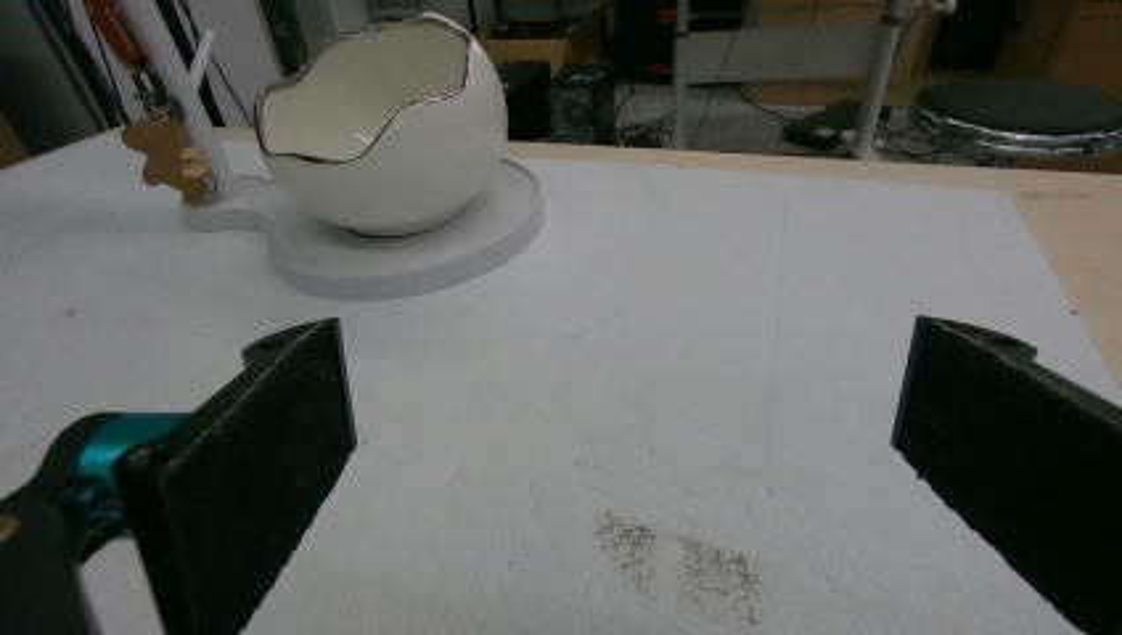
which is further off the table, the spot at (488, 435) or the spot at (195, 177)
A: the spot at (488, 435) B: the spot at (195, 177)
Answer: B: the spot at (195, 177)
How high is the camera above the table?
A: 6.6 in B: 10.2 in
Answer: A: 6.6 in
